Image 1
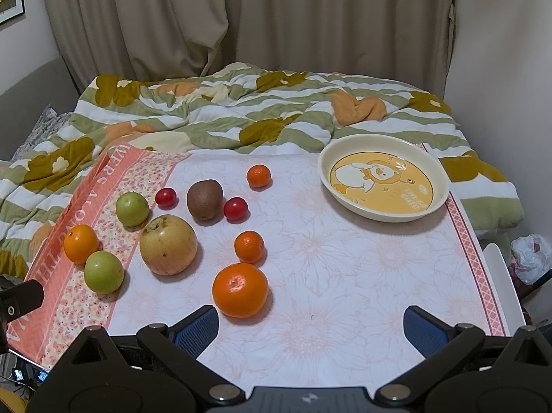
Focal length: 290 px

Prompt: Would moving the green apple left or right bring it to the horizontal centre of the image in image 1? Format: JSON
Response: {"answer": "right"}

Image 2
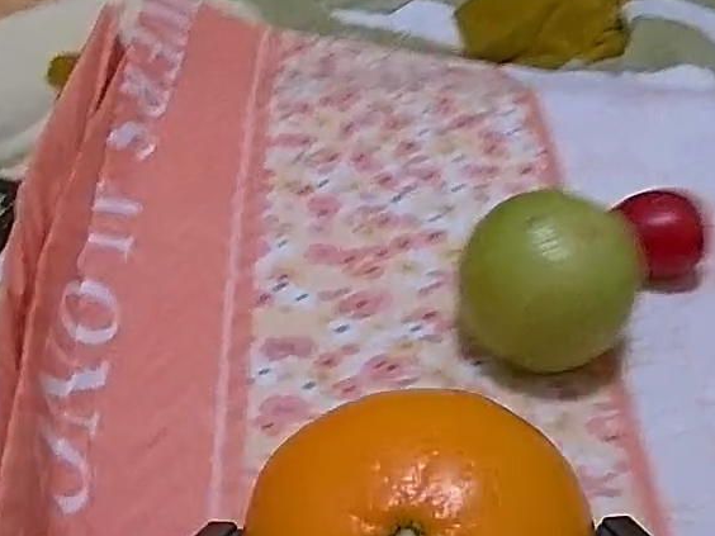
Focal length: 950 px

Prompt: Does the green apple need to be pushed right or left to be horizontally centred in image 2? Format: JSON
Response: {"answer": "left"}

